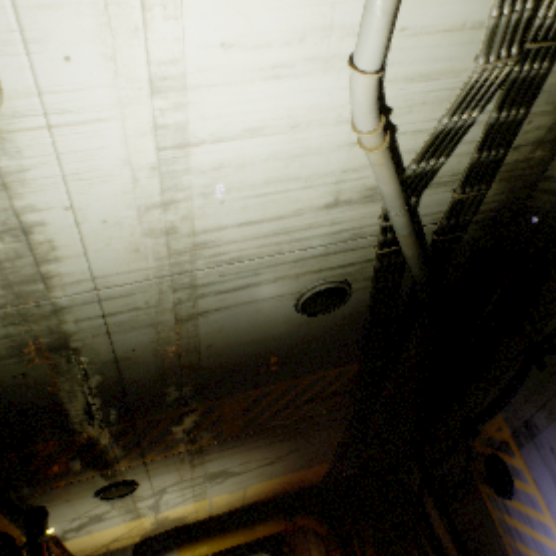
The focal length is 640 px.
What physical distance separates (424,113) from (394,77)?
2.27 feet

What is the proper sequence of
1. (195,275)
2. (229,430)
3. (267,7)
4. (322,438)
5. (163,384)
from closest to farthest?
(267,7), (195,275), (163,384), (229,430), (322,438)

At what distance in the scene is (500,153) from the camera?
7.11m

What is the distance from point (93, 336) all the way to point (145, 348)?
837mm

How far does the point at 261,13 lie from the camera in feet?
16.0

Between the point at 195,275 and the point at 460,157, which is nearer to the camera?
the point at 460,157

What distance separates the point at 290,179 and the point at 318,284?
7.34 feet

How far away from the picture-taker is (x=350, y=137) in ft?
20.8

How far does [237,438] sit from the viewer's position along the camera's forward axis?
12765 mm

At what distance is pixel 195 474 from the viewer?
13.9 meters

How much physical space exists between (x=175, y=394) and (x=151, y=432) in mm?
1410

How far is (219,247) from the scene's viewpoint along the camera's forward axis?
7.26 metres

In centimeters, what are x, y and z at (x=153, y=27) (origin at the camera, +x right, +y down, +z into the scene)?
(-89, -184, 473)

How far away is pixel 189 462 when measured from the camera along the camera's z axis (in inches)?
515

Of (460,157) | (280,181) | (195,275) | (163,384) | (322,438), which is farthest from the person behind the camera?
(322,438)

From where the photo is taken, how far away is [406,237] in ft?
25.3

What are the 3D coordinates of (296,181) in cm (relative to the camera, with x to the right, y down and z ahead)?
(20, -101, 667)

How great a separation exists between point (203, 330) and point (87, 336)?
4.93 feet

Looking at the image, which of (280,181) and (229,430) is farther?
(229,430)

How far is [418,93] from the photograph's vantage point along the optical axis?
608cm

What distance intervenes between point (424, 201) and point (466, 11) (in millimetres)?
2671

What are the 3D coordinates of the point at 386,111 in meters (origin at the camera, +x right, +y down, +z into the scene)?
(1.07, -1.63, 6.16)

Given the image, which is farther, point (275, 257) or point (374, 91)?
point (275, 257)
